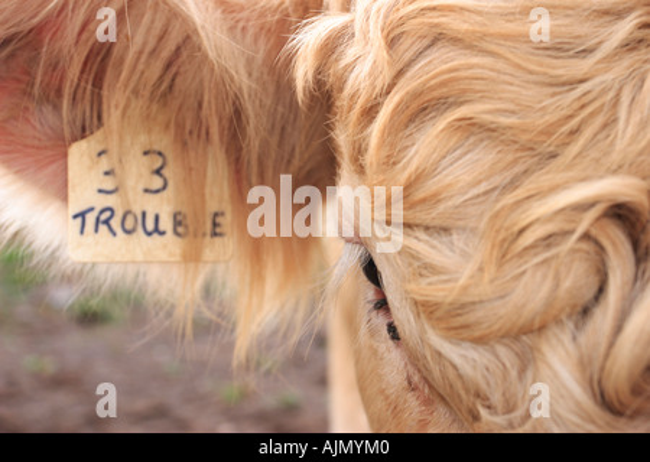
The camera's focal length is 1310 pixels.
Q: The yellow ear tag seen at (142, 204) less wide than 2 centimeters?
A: no
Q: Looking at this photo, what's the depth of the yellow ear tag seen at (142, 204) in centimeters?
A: about 46.2 centimeters
